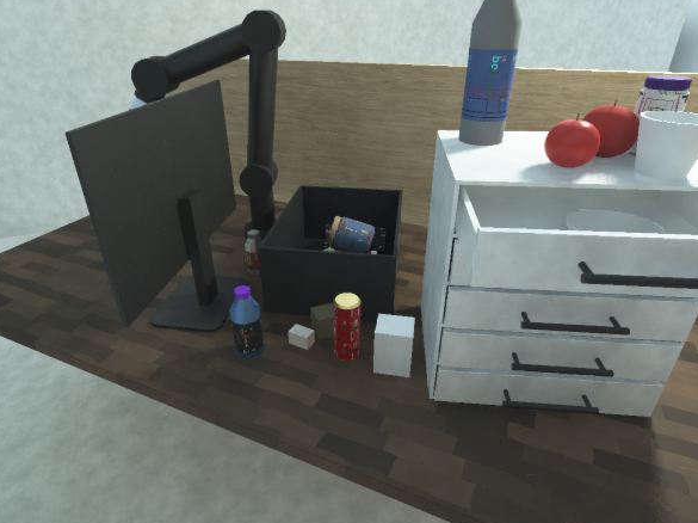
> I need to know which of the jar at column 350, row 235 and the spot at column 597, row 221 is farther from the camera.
the jar at column 350, row 235
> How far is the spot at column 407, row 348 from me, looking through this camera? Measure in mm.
822 mm
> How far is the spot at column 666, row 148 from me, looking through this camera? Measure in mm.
587 mm
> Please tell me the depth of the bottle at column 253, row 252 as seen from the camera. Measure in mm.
1152 mm
